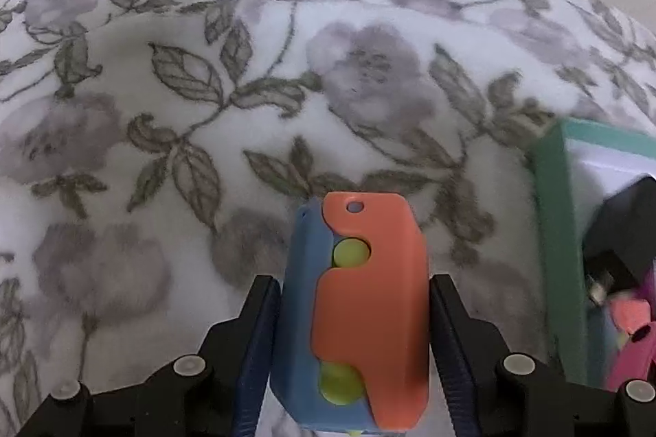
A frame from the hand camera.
Q1. Depth check: which is nearer the camera, the flowered bedspread at pixel (77, 99) or the orange-and-blue block at pixel (352, 318)?
A) the orange-and-blue block
B) the flowered bedspread
A1. A

Q2. how wide would u say the orange-and-blue block at pixel (352, 318) is
A) 3.9 centimetres
B) 10.6 centimetres
C) 6.5 centimetres
A2. A

Q3. Calculate the distance from the flowered bedspread at pixel (77, 99) to the orange-and-blue block at pixel (352, 318).
A) 26.9 centimetres
B) 17.5 centimetres
A3. B

